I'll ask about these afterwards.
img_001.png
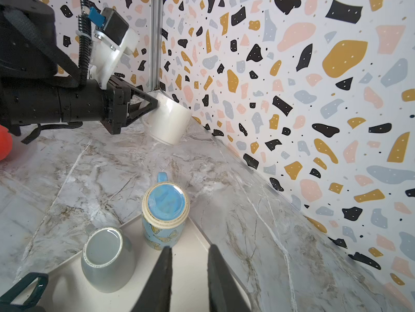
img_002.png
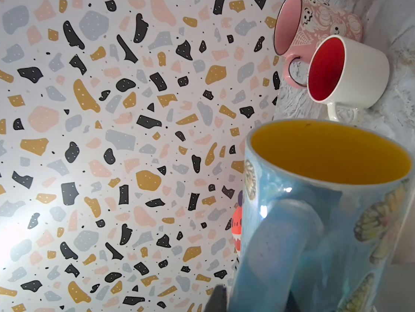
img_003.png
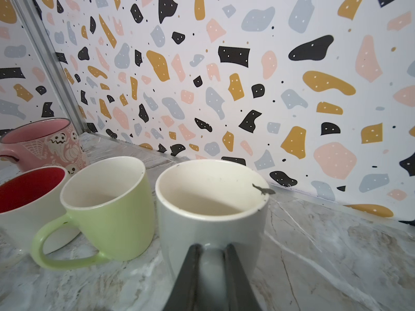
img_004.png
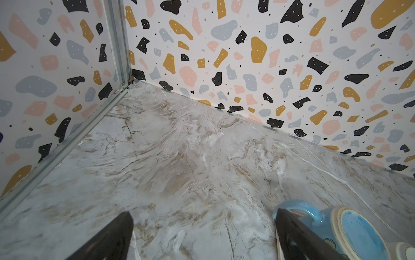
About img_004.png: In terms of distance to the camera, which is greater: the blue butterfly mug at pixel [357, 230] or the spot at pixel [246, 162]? Comparing the spot at pixel [246, 162] and the blue butterfly mug at pixel [357, 230], the more distant object is the spot at pixel [246, 162].
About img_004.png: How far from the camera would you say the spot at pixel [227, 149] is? The spot at pixel [227, 149] appears at a camera distance of 15.2 inches.
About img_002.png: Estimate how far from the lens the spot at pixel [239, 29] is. Relative to the camera, the spot at pixel [239, 29] sits at a depth of 25.5 inches.
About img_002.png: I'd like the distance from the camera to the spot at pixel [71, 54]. The camera is separated from the spot at pixel [71, 54] by 24.5 inches.
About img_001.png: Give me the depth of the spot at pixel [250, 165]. Measured from the camera, the spot at pixel [250, 165] is 23.7 inches away.
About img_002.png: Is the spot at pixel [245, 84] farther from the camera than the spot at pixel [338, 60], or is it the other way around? From the camera's viewpoint, the farther of the spot at pixel [245, 84] and the spot at pixel [338, 60] is the spot at pixel [245, 84].
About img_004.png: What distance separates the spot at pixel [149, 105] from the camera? The camera is separated from the spot at pixel [149, 105] by 16.3 inches.
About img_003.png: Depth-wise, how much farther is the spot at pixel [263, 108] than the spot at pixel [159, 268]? The spot at pixel [263, 108] is farther from the camera than the spot at pixel [159, 268] by 3.1 inches.
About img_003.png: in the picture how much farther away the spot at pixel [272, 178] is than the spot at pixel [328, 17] The spot at pixel [272, 178] sits deeper in the scene than the spot at pixel [328, 17], by 5.4 inches.
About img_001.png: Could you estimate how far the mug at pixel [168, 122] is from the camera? The camera is separated from the mug at pixel [168, 122] by 13.2 inches.
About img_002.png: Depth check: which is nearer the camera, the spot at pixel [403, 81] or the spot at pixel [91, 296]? Of the spot at pixel [403, 81] and the spot at pixel [91, 296], the shallower in depth is the spot at pixel [403, 81].
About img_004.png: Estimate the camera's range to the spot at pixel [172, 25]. The spot at pixel [172, 25] appears at a camera distance of 14.5 inches.
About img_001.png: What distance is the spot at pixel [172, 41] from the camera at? The estimated depth of the spot at pixel [172, 41] from the camera is 24.6 inches.
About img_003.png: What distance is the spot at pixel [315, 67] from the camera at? The depth of the spot at pixel [315, 67] is 9.2 inches.
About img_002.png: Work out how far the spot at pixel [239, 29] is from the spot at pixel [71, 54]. Taking depth into account, the spot at pixel [239, 29] and the spot at pixel [71, 54] are 15.7 inches apart.
